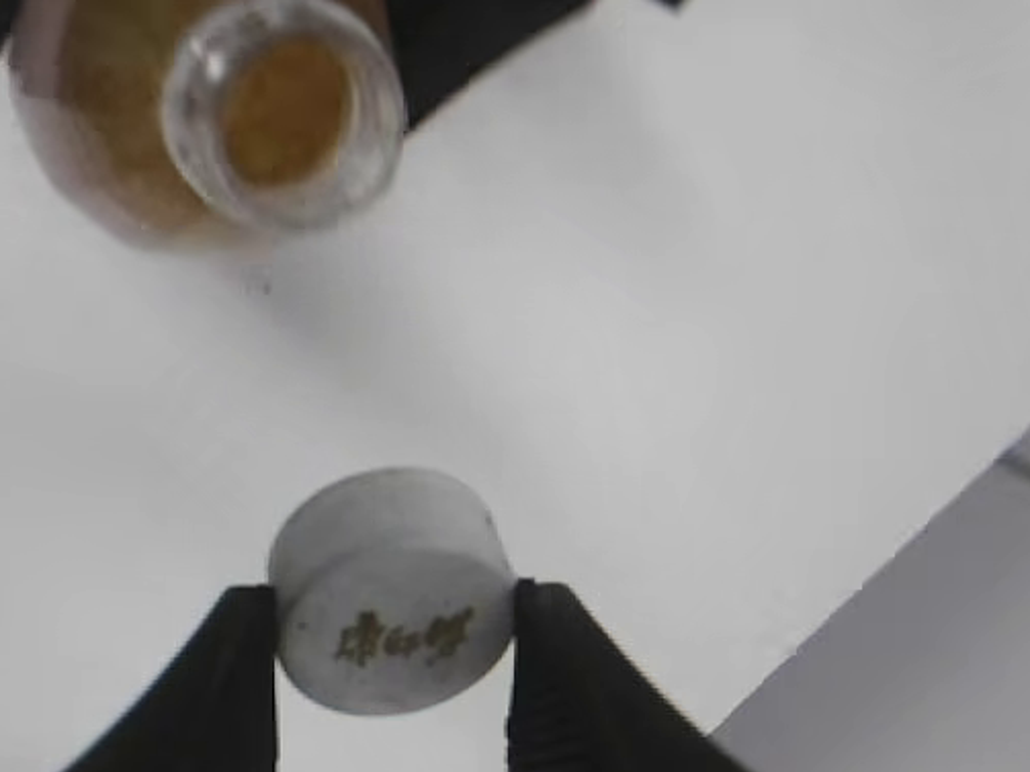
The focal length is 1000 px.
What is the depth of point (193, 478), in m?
0.37
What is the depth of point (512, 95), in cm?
35.1
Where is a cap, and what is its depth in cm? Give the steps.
Position in the image: (388, 594)
Edge pixels: (376, 471), (411, 710)
Size in pixels = sqrt((411 - 376)^2 + (710 - 471)^2) = 242 px
True size: about 2.7 cm
Distance from the camera = focal length * true size / size in pixels = 1000 * 2.7 / 242 = 11.2 cm
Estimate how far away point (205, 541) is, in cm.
38.0
